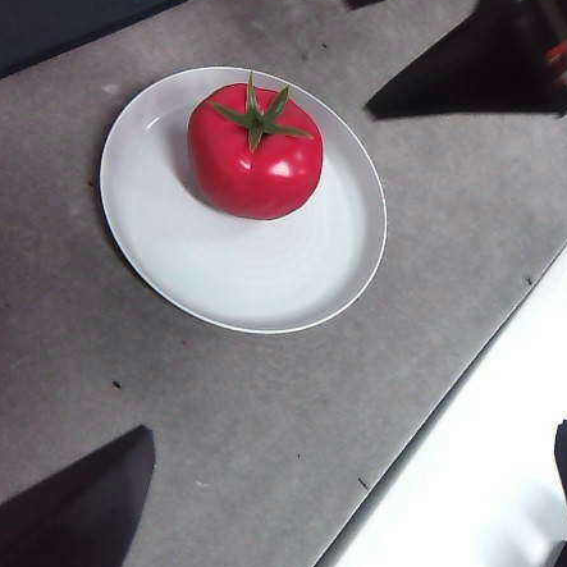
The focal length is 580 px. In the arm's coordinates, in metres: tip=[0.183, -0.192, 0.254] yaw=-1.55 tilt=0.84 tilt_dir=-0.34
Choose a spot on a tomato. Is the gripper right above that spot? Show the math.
Tomato: at (255, 150)
Where the gripper would land: (203, 512)
Error right in the picture ≈ 0.001 m
Error up in the picture ≈ 0.194 m
Picture right, in the arm's axes = (cos(yaw), sin(yaw)) = (cos(-1.55), sin(-1.55)) = (0.021, -1.000)
Picture up, in the arm's axes = (-sin(yaw), cos(yaw)) = (1.000, 0.021)
Move = error right · picture right + error up · picture up = 0.001 · (0.021, -1.000) + 0.194 · (1.000, 0.021) = (0.194, 0.003) m
Target = tip + move = (0.183, -0.192) + (0.194, 0.003) = (0.377, -0.189) m
Distance to move = √(0.194² + 0.003²) = 0.194 m
Lined up (within 0.02 m)? 0.194 ≥ 0.02, so no
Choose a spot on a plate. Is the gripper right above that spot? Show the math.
Plate: at (259, 274)
Where the gripper would land: (203, 512)
Error right in the picture ≈ 0.019 m
Error up in the picture ≈ 0.145 m
Picture right, in the arm's axes = (cos(yaw), sin(yaw)) = (cos(-1.55), sin(-1.55)) = (0.021, -1.000)
Picture up, in the arm's axes = (-sin(yaw), cos(yaw)) = (1.000, 0.021)
Move = error right · picture right + error up · picture up = 0.019 · (0.021, -1.000) + 0.145 · (1.000, 0.021) = (0.145, -0.016) m
Target = tip + move = (0.183, -0.192) + (0.145, -0.016) = (0.328, -0.208) m
Distance to move = √(0.145² + (-0.016)²) = 0.146 m
Lined up (within 0.02 m)? 0.146 ≥ 0.02, so no
